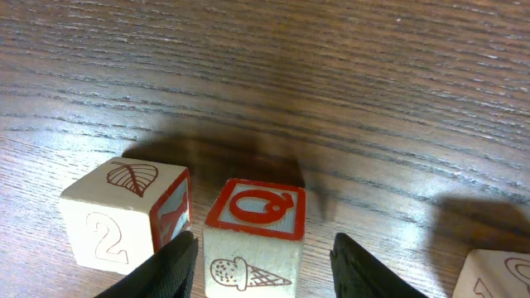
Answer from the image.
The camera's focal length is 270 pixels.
Query: If you crop this photo a little at a time from the top edge, which of the angled tan block at [493, 277] or the square-set tan block at [126, 205] gets cut off first?
Result: the square-set tan block
Query: Which side of the photo, bottom or top, should a crop start from so that the angled tan block at [493, 277] disappears before the square-set tan block at [126, 205]?
Result: bottom
Query: Sliding the angled tan block at [493, 277] toward the square-set tan block at [126, 205]? Push it right or left, as the camera sees it?
Result: left
Query: If this shot were printed on clear film and looked at from the front, would the angled tan block at [493, 277] appear on the left or right of the square-set tan block at [126, 205]?
Result: right
